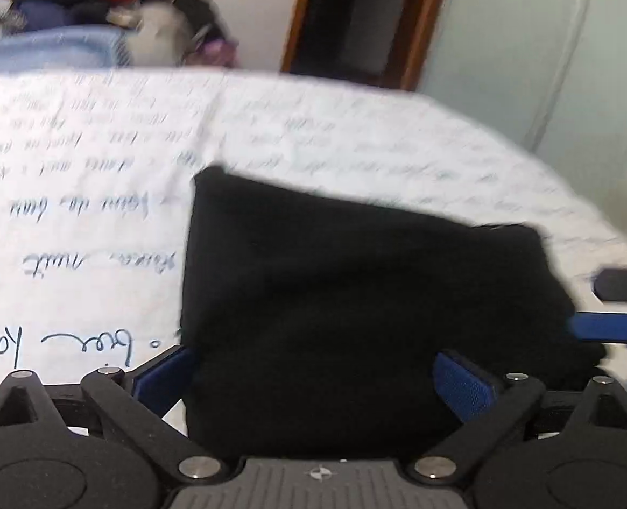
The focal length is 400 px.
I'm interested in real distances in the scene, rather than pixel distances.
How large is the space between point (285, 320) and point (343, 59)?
14.392ft

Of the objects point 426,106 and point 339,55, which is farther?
point 339,55

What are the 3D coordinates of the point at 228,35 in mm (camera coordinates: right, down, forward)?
(-538, -1378, 2247)

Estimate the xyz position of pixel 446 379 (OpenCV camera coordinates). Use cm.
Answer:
(4.4, 4.1, 12.4)

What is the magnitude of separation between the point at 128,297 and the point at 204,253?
0.168 feet

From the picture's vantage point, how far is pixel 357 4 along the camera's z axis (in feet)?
12.274

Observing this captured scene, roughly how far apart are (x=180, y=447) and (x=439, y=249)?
233 millimetres

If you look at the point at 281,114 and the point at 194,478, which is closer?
the point at 194,478

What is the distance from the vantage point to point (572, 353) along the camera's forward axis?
22.0 centimetres

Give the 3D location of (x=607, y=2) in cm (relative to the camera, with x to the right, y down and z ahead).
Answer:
(71.2, -61.7, 64.1)

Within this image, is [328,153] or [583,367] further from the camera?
[328,153]

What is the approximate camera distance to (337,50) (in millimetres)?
3945

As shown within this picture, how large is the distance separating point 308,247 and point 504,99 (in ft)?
3.706

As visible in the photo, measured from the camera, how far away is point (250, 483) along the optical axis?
0.194 feet

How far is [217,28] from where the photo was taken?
2042mm

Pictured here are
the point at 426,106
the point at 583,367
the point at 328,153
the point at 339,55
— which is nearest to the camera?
the point at 583,367

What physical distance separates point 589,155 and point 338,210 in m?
0.841

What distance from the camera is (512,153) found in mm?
632

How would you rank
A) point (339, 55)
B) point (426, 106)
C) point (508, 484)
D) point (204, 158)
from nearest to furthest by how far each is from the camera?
point (508, 484) → point (204, 158) → point (426, 106) → point (339, 55)

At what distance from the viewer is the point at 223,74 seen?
66.7cm

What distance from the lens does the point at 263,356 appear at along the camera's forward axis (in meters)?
0.172

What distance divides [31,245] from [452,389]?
0.257 m

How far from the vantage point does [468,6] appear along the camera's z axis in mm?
1232
